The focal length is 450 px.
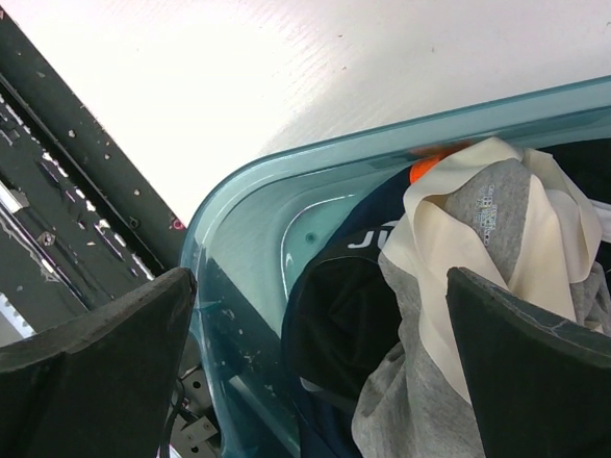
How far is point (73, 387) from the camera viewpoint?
8.0 cm

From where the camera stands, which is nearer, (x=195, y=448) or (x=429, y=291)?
(x=429, y=291)

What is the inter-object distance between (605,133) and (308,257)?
0.197m

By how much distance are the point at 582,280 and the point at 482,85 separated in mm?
148

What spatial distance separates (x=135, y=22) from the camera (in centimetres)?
31.8

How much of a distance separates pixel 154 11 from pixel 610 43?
11.74 inches

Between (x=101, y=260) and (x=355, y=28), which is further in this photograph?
(x=101, y=260)

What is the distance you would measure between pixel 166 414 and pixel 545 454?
0.316ft

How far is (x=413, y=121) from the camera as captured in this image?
0.217 m

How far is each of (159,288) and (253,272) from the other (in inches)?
8.51

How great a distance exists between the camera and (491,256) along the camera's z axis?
0.649ft

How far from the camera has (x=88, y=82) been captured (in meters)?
0.333

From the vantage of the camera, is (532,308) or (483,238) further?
(483,238)

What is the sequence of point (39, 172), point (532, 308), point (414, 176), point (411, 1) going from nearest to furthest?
point (532, 308) < point (414, 176) < point (411, 1) < point (39, 172)

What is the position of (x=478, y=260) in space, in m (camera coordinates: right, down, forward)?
(0.077, 0.014, 0.196)

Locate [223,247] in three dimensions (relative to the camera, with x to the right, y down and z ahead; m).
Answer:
(-0.061, 0.013, 0.337)

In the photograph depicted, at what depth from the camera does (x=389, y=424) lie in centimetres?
22.8

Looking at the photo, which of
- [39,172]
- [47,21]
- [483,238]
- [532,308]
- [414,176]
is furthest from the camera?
[39,172]

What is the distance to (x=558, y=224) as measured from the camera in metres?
0.193

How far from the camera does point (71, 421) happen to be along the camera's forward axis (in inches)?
3.14

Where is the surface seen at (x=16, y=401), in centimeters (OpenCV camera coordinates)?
(-4.1, 2.5, 6.6)

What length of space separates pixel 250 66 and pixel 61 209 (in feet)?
0.603

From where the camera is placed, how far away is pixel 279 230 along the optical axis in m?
0.326
